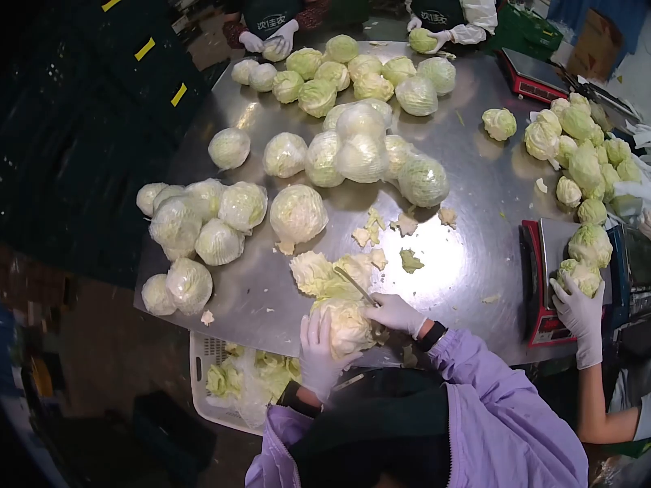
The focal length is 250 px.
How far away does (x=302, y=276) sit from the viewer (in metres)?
0.59

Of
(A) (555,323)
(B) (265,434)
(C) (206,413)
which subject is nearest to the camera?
(B) (265,434)

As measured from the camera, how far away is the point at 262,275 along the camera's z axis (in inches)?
25.09

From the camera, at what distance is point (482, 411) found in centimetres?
19.2

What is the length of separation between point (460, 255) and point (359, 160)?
330 mm

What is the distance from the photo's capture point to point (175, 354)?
153.1cm

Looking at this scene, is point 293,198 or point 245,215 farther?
point 245,215

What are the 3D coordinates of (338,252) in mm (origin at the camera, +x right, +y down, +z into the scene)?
(32, 21, 606)

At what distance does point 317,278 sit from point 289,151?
0.33 metres

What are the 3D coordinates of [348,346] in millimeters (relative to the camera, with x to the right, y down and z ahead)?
(41, 192, 442)

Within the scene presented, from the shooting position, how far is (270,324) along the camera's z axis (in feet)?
1.94

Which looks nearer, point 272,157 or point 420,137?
point 272,157

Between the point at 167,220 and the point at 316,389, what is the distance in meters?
0.47

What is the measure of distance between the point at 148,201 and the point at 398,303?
85.8 centimetres

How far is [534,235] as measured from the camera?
0.45 metres

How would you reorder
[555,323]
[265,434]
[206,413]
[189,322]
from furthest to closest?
1. [206,413]
2. [189,322]
3. [555,323]
4. [265,434]

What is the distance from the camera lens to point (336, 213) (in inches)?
25.59

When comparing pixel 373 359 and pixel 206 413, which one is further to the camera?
pixel 206 413

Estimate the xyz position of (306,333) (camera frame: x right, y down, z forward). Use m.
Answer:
(-0.037, 0.167, 0.447)

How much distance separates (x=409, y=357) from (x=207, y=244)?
0.55 metres

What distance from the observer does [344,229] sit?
0.63 meters

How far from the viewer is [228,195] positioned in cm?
57.5

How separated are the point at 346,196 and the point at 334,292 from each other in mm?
262
